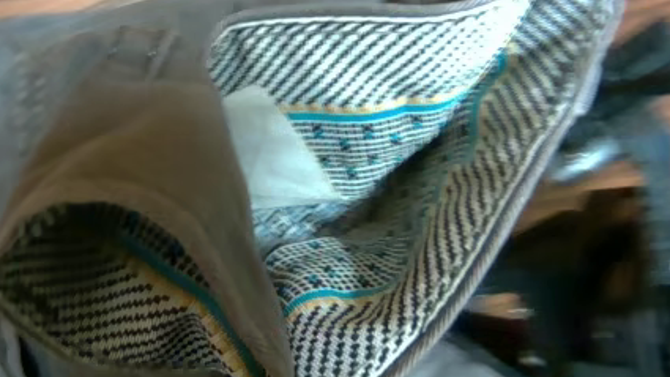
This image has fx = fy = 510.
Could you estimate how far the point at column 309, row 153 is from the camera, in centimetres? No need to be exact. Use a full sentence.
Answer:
The camera sees the point at column 309, row 153 at a depth of 19 centimetres.
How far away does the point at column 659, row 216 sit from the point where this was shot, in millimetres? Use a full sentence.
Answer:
The distance from the camera to the point at column 659, row 216 is 169 millimetres.
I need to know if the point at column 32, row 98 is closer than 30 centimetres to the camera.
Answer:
Yes.
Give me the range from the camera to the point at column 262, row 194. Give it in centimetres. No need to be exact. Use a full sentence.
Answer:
Looking through the camera, the point at column 262, row 194 is about 20 centimetres away.
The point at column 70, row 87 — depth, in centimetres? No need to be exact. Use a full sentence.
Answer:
Seen from the camera, the point at column 70, row 87 lies at a depth of 19 centimetres.
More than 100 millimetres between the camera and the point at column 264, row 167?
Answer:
Yes.
